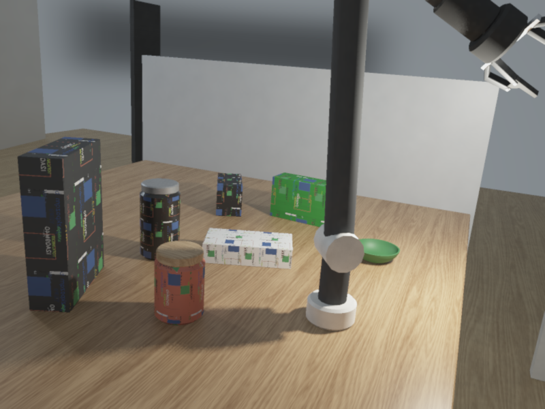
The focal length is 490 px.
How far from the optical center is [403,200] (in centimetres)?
144.3

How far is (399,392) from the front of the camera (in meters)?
0.602

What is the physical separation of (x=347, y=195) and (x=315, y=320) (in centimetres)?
19.5

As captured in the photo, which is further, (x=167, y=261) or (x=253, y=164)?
(x=253, y=164)

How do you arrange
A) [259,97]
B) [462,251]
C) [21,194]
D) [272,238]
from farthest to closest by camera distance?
[259,97] → [462,251] → [272,238] → [21,194]

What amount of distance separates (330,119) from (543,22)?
0.313 meters

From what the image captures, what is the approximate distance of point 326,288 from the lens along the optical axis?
73.0cm

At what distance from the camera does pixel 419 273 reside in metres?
0.956

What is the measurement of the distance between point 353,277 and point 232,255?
229 mm

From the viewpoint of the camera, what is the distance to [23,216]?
2.243 feet

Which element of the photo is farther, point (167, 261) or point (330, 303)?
point (330, 303)

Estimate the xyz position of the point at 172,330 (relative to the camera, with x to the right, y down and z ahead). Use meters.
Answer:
(-0.143, 0.179, 0.700)

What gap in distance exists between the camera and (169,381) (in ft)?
1.946

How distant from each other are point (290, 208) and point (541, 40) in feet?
2.179

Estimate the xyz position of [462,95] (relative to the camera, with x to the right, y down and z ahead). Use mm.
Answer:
(506, -290, 1316)

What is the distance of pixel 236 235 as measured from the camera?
974mm

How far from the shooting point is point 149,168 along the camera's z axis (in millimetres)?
1647
